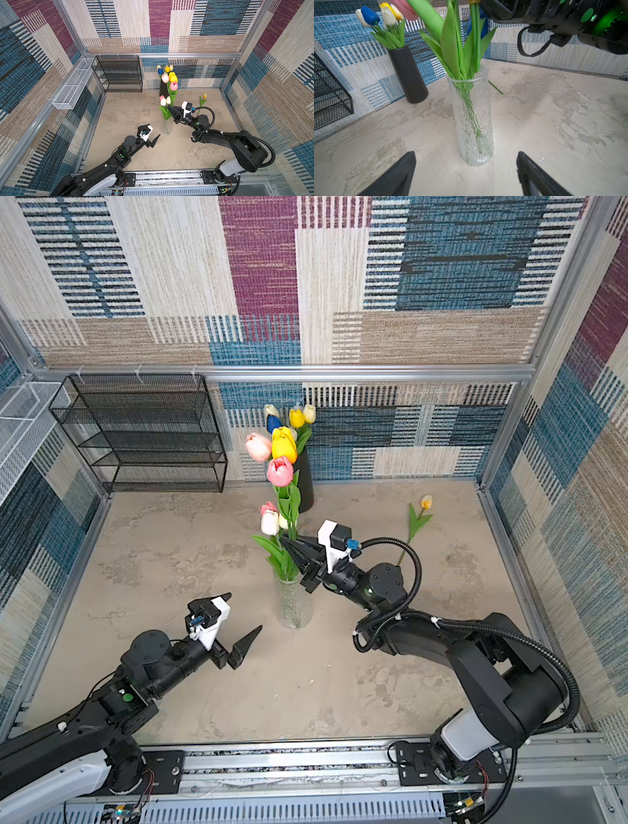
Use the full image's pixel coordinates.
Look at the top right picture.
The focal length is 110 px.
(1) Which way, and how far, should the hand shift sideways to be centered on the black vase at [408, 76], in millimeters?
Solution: Should be 212 mm to the left.
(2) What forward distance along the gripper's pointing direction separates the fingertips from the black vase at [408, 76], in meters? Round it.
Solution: That'd be 0.35 m.
